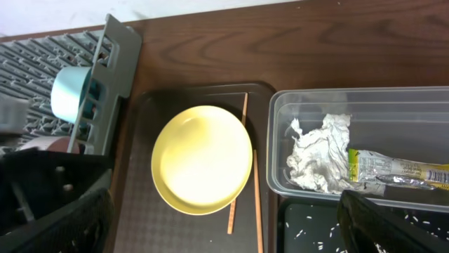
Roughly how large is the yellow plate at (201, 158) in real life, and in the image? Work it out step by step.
True size ≈ 19.0 cm
Edge pixels: (202, 106), (202, 214)
Size in the image = 214 - 106 = 108 px
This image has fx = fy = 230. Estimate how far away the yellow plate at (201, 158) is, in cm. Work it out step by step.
Distance from the camera = focal length × true size / size in the image = 230 × 19.0 / 108 = 40.5 cm
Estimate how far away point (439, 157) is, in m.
0.313
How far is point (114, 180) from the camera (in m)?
0.444
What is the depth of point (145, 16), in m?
0.550
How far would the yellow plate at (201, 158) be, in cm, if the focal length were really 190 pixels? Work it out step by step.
Distance from the camera = focal length × true size / size in the image = 190 × 19.0 / 108 = 33.4 cm
